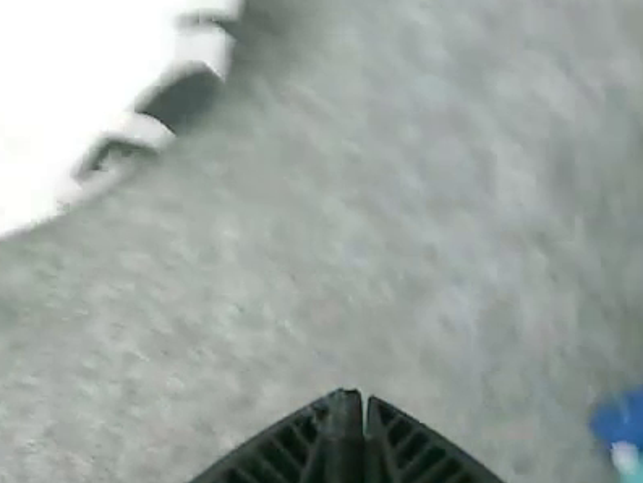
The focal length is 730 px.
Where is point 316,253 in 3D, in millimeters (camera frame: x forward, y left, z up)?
(250, 2, -4)

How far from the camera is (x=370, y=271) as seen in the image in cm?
25.0

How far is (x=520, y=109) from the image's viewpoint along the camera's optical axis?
0.240m

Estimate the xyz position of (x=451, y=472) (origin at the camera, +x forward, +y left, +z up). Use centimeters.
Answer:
(10.9, -2.0, -3.6)

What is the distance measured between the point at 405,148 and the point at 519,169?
3.9 centimetres

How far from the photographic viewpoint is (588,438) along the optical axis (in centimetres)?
25.7

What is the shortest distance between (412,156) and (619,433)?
0.392ft

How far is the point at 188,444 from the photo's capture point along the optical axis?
0.262m

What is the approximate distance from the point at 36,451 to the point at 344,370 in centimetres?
11.0

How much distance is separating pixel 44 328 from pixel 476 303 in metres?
0.146

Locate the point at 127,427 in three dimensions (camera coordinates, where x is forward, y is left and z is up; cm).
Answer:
(26.1, 6.7, -6.5)

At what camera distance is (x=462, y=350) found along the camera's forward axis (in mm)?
253

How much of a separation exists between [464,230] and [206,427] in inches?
4.47

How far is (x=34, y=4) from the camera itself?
0.241m

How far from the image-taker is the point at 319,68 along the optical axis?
0.241 meters

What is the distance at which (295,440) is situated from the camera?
12.0 cm

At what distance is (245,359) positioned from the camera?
0.256 meters

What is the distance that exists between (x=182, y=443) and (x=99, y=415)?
1.16 inches
